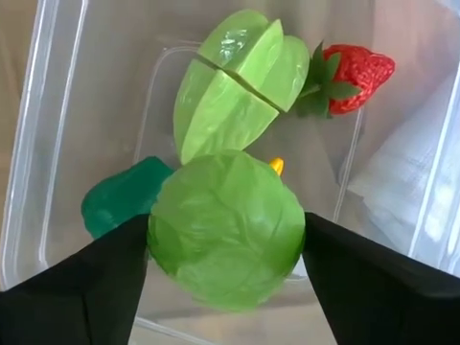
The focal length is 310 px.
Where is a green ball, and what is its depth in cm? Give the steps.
Position in the image: (227, 224)
Opposite edges: (173, 174), (282, 283)
Size in the image = sqrt((282 - 173)^2 + (283 - 174)^2) = 154 px
Physical size: about 4.5 cm
Distance = focal length * physical size / size in the image = 310 * 4.5 / 154 = 9.1 cm
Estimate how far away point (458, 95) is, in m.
0.156
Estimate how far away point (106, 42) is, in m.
0.193
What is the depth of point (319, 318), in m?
0.177
